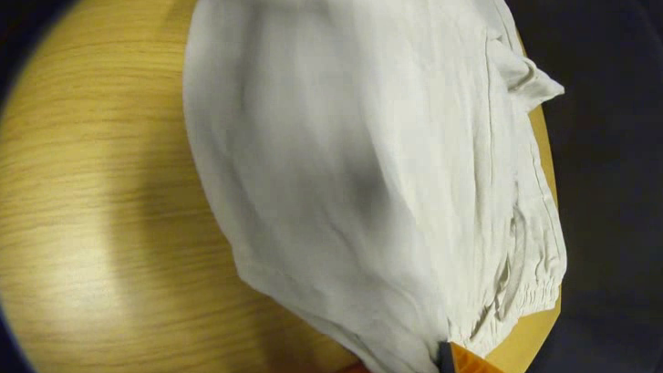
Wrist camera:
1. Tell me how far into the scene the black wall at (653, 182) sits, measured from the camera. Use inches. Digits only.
8.6
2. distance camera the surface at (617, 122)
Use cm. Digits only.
26.7
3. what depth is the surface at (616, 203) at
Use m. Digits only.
0.281
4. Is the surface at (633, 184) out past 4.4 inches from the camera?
Yep.
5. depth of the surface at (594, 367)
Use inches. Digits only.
10.7
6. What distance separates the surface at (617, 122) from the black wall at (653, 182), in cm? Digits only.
12.0
